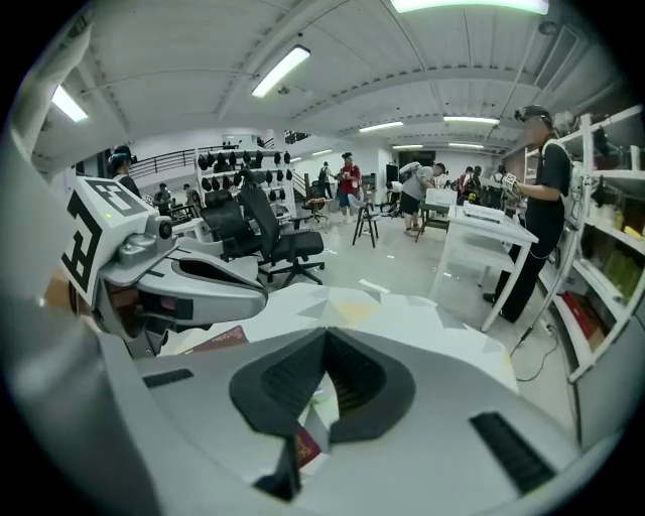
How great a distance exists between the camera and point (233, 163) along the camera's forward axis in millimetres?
2401

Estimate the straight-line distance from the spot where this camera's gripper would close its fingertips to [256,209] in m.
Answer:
1.268

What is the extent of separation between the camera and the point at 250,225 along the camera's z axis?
1826mm

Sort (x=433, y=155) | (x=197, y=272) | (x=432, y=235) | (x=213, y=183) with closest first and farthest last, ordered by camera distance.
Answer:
(x=197, y=272) → (x=213, y=183) → (x=432, y=235) → (x=433, y=155)

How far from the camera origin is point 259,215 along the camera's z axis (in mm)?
1190

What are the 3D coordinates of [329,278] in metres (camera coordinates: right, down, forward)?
(0.028, 0.276, 1.671)

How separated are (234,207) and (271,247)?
3.278 feet

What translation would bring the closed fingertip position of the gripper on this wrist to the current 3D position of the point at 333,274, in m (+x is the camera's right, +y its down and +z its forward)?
(0.082, 0.187, 1.628)

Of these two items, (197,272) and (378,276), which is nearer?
(197,272)

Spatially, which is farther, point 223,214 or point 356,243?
point 356,243

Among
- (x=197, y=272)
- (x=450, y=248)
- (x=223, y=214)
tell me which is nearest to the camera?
(x=197, y=272)

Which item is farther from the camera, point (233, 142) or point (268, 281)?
point (233, 142)

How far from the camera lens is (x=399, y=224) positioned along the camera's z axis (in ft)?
11.228

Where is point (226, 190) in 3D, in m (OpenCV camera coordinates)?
(-1.306, -0.819, 1.684)

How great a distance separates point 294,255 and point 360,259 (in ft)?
3.474

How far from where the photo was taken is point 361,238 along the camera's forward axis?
2710 millimetres

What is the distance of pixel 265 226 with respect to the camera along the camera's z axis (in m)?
1.218

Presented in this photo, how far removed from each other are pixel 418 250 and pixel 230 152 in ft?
12.226

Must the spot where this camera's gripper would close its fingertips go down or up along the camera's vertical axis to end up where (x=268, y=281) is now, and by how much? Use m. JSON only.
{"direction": "down", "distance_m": 0.260}

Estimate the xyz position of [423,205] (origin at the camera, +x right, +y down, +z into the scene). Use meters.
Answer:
(1.516, -0.762, 2.078)

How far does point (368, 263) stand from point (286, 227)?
2222 mm

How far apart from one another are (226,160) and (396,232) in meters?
3.646

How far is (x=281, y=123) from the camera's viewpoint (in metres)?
3.197

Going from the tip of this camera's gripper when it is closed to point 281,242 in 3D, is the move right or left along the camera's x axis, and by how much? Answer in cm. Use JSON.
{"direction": "left", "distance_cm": 45.9}

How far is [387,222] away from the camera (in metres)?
3.575

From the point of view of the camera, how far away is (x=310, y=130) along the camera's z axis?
3.715 metres

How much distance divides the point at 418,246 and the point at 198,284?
2.718 m
